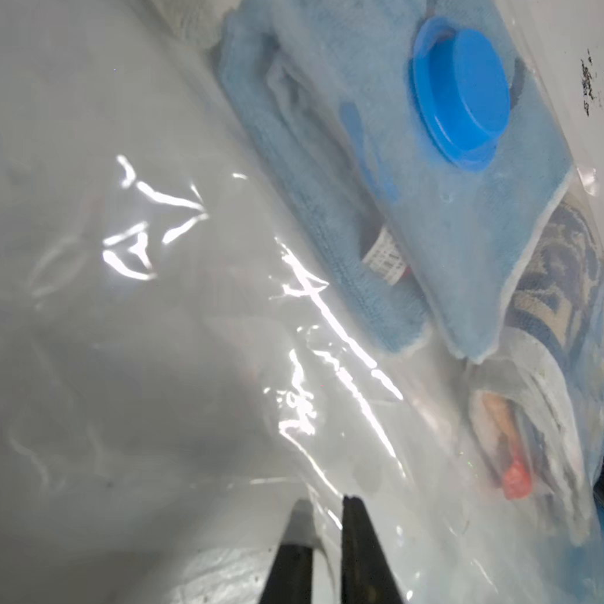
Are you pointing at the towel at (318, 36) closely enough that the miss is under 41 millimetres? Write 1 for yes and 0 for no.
0
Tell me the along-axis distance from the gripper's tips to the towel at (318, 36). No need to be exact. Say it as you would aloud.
seventy-three millimetres
